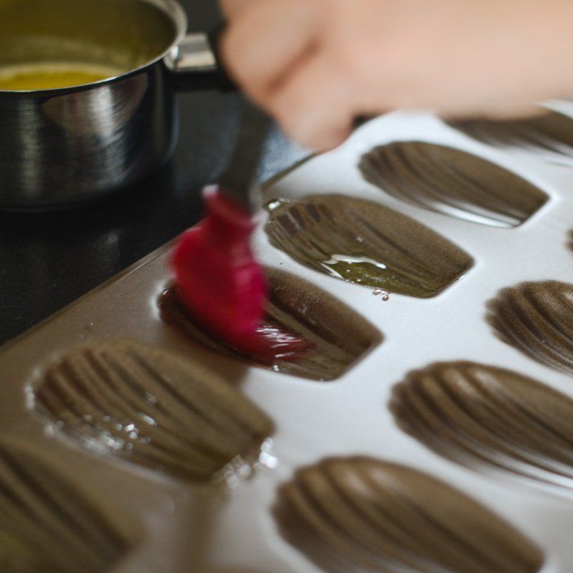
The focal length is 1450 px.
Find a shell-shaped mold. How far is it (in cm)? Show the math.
Location: (150, 409)
Edge pixels: (39, 379), (263, 440)
Span in pixels = sqrt((263 - 39)^2 + (440 - 379)^2) = 232 px
Real span: about 6.8 cm
Distance = focal length * real span / span in pixels = 1450 * 6.8 / 232 = 42.5 cm
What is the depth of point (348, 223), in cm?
51.1
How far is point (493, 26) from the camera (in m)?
0.389
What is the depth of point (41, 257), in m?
0.479
